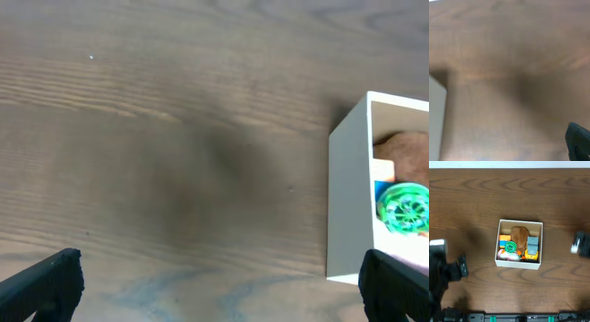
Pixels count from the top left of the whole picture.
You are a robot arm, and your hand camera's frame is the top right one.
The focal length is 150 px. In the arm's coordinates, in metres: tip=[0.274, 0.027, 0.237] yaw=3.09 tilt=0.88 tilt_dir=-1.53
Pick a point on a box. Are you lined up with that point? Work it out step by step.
Box: at (436, 116)
Going straight down, the gripper lands at: (507, 144)
Offset right in the image ≈ -0.147 m
Offset up in the image ≈ 0.051 m
Image right, in the arm's axes = (cos(yaw), sin(yaw)) = (cos(3.09), sin(3.09)) = (-0.999, 0.052)
Image up, in the arm's axes = (-sin(yaw), cos(yaw)) = (-0.052, -0.999)
Move = offset right × image right + offset up × image up = -0.147 × (-0.999, 0.052) + 0.051 × (-0.052, -0.999) = (0.144, -0.059) m
Target = tip + move = (0.274, 0.027) + (0.144, -0.059) = (0.418, -0.032) m
Length of the move = √(0.144² + (-0.059)²) = 0.156 m
Lined up (within 0.02 m)? 0.156 ≥ 0.02, so no
